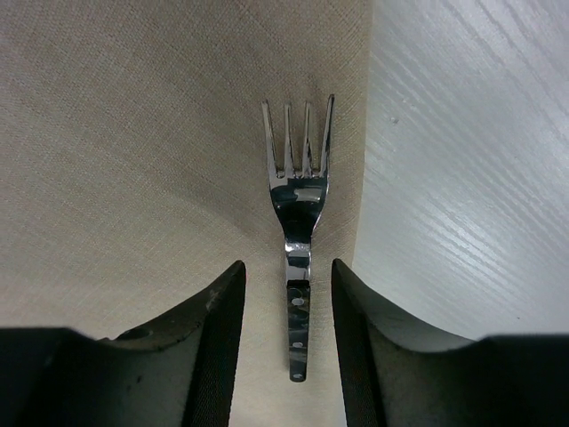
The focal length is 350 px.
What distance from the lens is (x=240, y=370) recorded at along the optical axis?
25.5 centimetres

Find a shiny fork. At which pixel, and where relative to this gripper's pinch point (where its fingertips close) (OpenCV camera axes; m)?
(300, 213), offset (0.006, -0.019, -0.011)

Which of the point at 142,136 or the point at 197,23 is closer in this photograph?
the point at 197,23

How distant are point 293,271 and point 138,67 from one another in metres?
0.103

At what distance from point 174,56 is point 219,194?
0.179 ft

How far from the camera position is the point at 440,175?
0.136 metres

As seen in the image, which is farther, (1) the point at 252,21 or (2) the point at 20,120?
(2) the point at 20,120

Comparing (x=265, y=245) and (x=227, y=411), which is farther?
(x=265, y=245)

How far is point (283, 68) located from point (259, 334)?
16.3cm

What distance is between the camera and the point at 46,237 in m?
0.163

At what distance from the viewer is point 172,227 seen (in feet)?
0.512

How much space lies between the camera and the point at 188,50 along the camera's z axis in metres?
0.105

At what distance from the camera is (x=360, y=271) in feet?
0.581

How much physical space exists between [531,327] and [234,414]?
0.254 metres

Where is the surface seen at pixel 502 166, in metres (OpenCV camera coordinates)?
(0.082, -0.018, 0.132)

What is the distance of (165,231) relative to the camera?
0.518 ft

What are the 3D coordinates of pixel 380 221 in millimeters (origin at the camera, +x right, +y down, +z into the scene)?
(40, 3, 153)

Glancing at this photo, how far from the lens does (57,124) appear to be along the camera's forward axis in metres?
0.123
